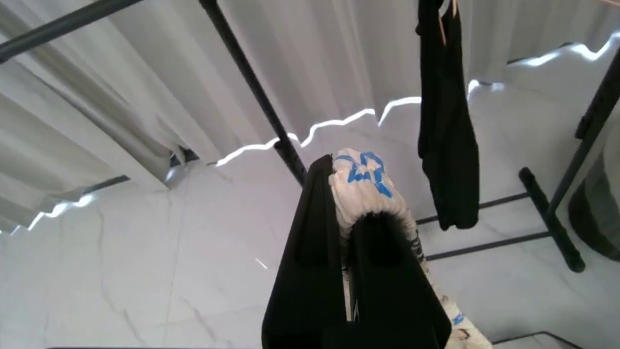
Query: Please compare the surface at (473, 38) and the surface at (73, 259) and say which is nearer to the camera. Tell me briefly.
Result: The surface at (473, 38) is closest.
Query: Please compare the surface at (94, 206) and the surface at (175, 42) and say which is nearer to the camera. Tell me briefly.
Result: The surface at (175, 42) is closest.
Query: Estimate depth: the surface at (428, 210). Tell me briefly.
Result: Roughly 1.32 meters.
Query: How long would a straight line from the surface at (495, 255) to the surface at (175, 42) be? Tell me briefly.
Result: It's about 1.45 meters.
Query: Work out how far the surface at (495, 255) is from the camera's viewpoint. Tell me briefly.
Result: Approximately 1.15 meters.
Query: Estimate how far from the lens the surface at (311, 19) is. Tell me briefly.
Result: Roughly 1.26 meters from the viewpoint.
